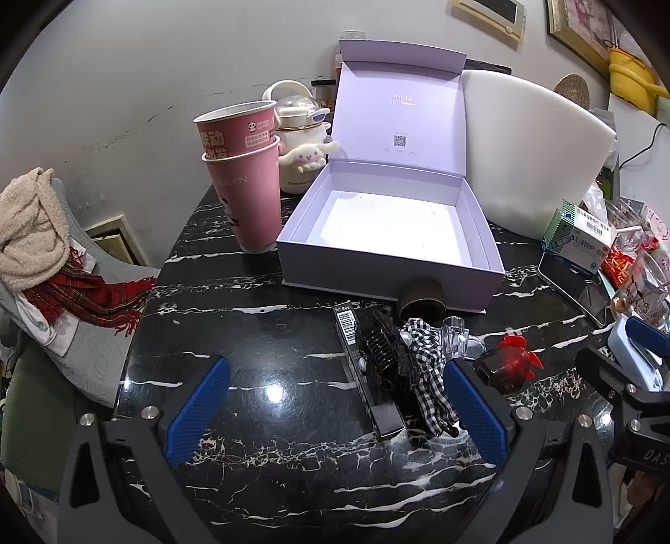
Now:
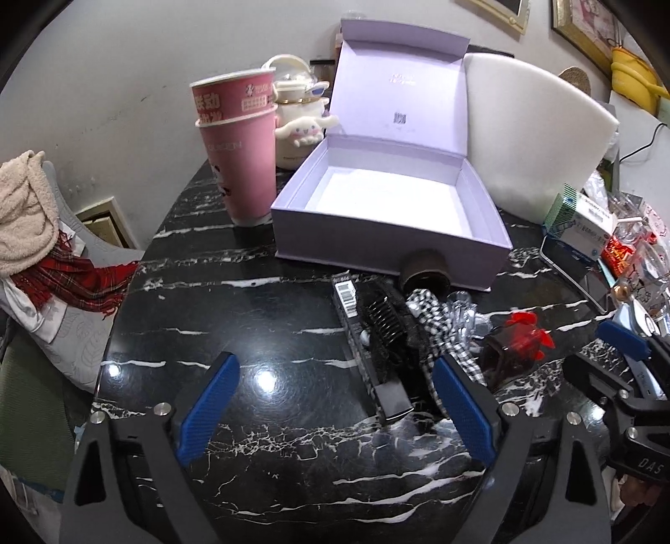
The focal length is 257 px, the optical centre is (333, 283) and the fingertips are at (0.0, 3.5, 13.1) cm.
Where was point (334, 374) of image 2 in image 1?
[336, 395]
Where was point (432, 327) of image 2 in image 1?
[423, 355]
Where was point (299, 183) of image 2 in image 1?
[302, 214]
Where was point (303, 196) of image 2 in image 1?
[306, 227]
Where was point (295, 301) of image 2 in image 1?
[300, 328]
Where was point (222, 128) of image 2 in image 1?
[228, 164]
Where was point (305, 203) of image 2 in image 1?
[308, 234]
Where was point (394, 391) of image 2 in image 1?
[388, 411]
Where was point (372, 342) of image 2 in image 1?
[368, 369]
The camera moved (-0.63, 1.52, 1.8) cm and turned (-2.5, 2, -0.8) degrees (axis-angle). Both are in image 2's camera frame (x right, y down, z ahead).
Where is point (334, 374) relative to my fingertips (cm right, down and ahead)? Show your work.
Match in image 1: (336, 395)
Lens distortion: small
Without the rotation = (336, 395) rotated by (2.5, -2, 0.8) degrees = (326, 382)
Parallax in x = 326 - 334 = -8 px, too small to triangulate
Depth ~ 17.9 cm
Right of the camera ~ 0.0 cm
Down from the camera ~ 6.7 cm
Offset = (right, down, depth) - fingertips = (0.0, 6.7, 17.9) - (0.0, 3.5, 13.1) = (0.0, 3.2, 4.8) cm
Between the fingers? no
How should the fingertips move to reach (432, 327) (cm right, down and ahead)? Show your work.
Match in image 1: (423, 355)
Lens distortion: small
Without the rotation = (423, 355) rotated by (2.5, -2, 0.8) degrees = (411, 343)
Parallax in x = 411 - 432 = -21 px
Pixels from centre = 411 - 333 = 78 px
Depth = (focal length * move right - pixels from centre * move ahead) / parallax = (257 * (-0.63) - 78 * 1.8) / (-21) = (-161.91 - 140.4) / (-21) = -302.31 / (-21) = 14.4 cm
Right of the camera ~ 5.9 cm
Down from the camera ~ 2.6 cm
Offset = (right, down, depth) - fingertips = (5.9, 2.6, 14.4) - (0.0, 3.5, 13.1) = (5.9, -0.9, 1.3) cm
Between the fingers? no
